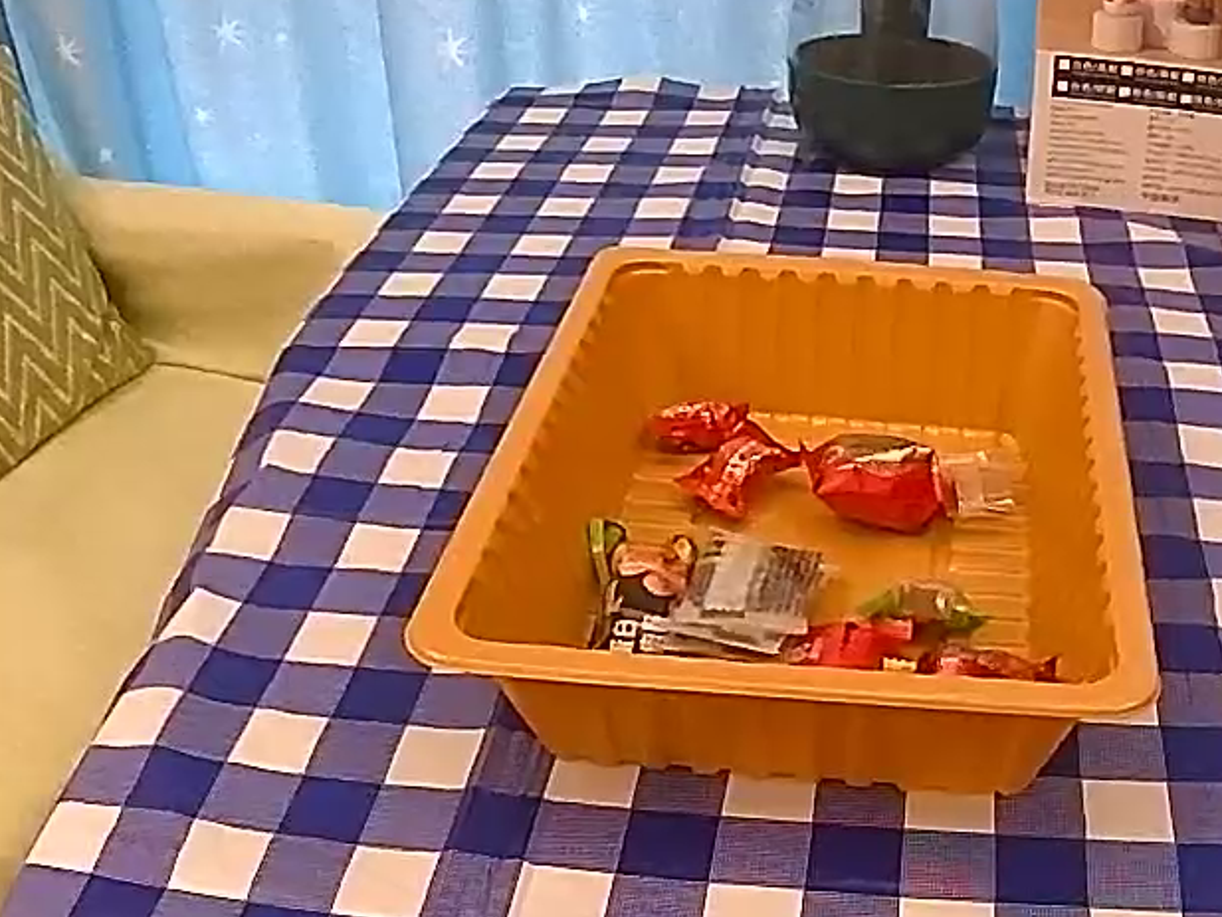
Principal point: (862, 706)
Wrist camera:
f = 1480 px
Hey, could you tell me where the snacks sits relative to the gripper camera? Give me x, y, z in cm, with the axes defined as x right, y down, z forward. [-1.8, -1.3, 48.4]
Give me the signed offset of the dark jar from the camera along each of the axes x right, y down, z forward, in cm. [5.2, -35.0, 82.7]
